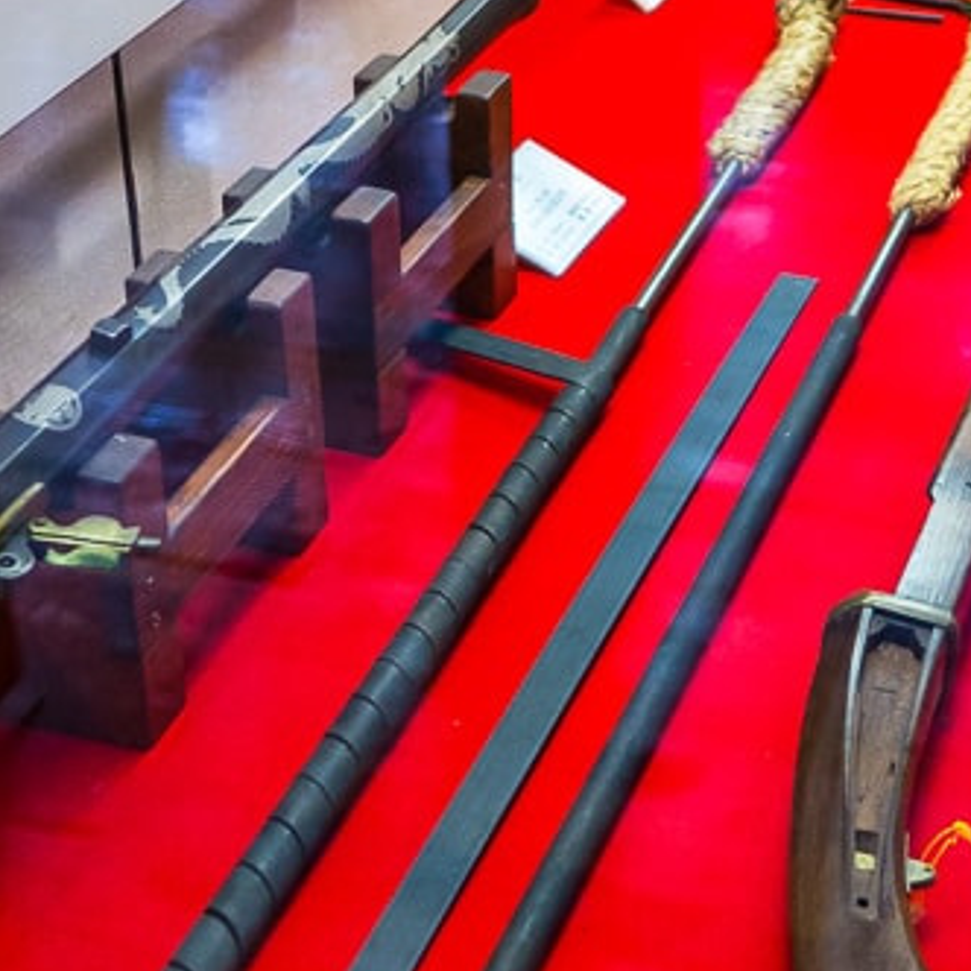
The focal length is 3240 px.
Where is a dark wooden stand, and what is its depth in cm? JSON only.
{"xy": [250, 437], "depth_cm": 136.7}
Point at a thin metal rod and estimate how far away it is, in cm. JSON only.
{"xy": [258, 881], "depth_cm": 123.3}
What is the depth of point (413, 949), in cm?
122.7
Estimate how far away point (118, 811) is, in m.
1.294
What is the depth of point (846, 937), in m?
1.198
